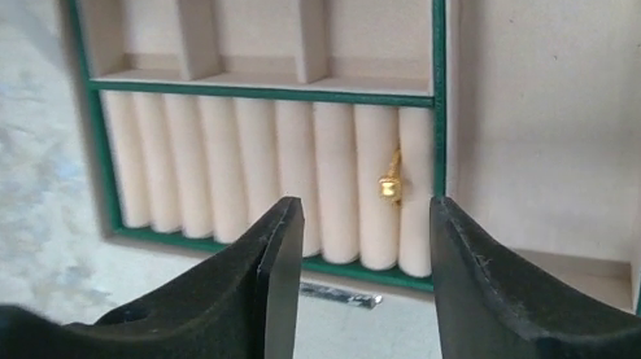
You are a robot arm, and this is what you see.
Is the tan desk organizer @ (382, 17) less than 10 cm from where the fingers end? Return a boolean. true
